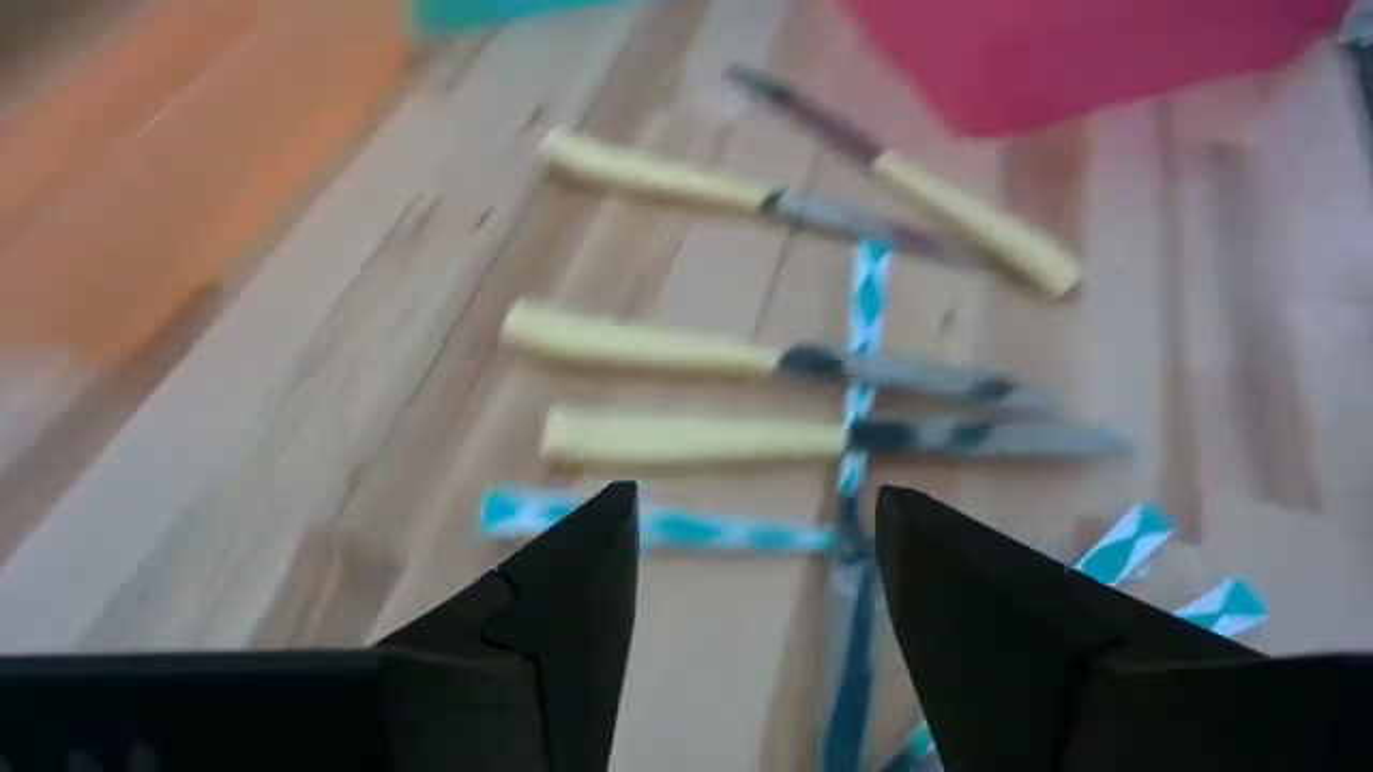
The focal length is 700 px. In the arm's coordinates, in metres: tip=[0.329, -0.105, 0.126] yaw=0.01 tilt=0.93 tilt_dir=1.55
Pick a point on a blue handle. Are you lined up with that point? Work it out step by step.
Blue handle: pixel (668, 526)
Spot straight below the gripper: (709, 681)
Error right in the picture ≈ -0.014 m
Error up in the picture ≈ 0.048 m
Picture right, in the arm's axes = (cos(yaw), sin(yaw)) = (cos(0.01), sin(0.01)) = (1.000, 0.010)
Picture up, in the arm's axes = (-sin(yaw), cos(yaw)) = (-0.010, 1.000)
Move = error right × picture right + error up × picture up = -0.014 × (1.000, 0.010) + 0.048 × (-0.010, 1.000) = (-0.014, 0.048) m
New position = tip + move = (0.329, -0.105) + (-0.014, 0.048) = (0.315, -0.057) m
Distance to move = √((-0.014)² + 0.048²) = 0.050 m
Lined up (within 0.02 m)? 0.050 ≥ 0.02, so no
